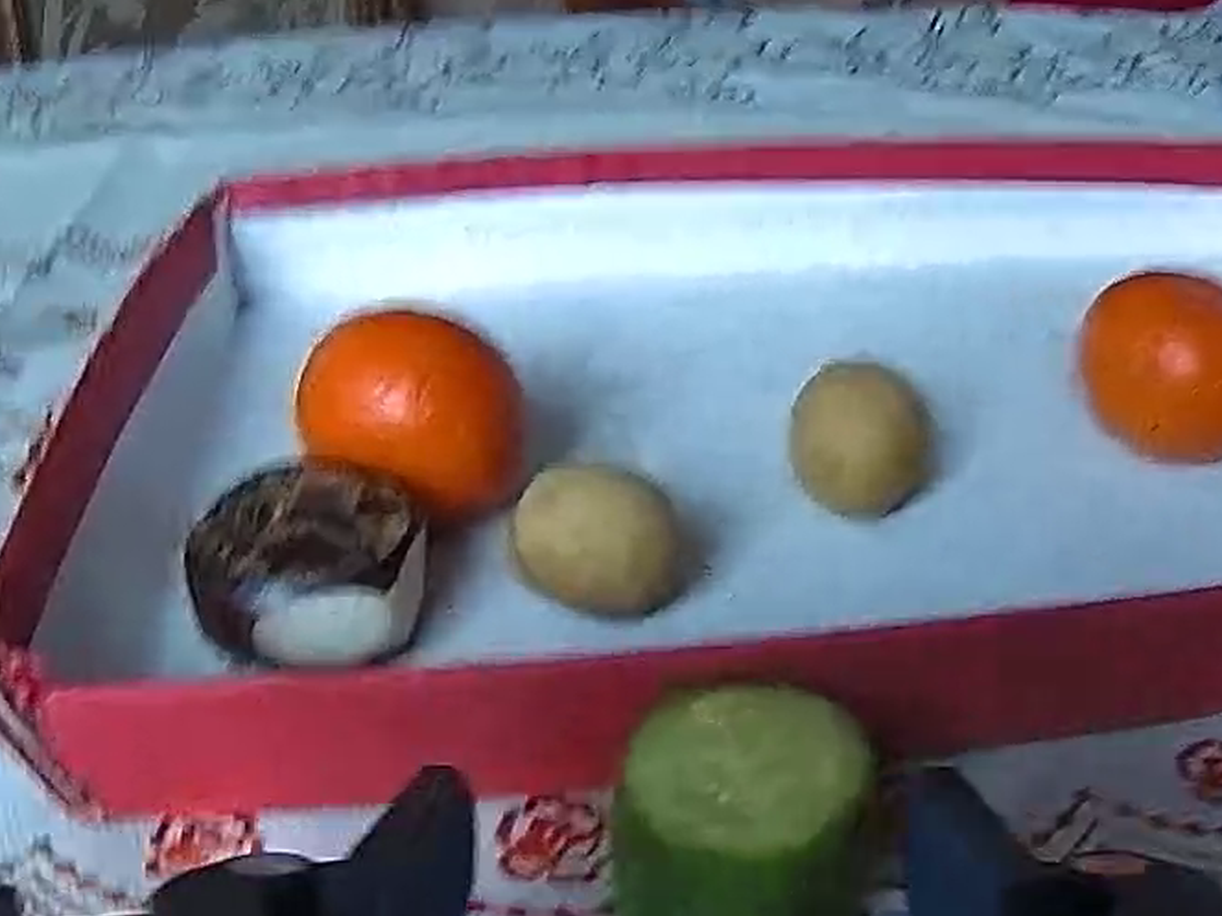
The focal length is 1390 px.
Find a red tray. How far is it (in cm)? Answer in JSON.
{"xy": [841, 242], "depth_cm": 35.8}
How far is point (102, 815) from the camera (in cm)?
19.0
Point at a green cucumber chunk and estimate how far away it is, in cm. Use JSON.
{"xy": [738, 808], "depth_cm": 16.0}
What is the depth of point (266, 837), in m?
0.192
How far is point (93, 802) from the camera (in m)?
0.187
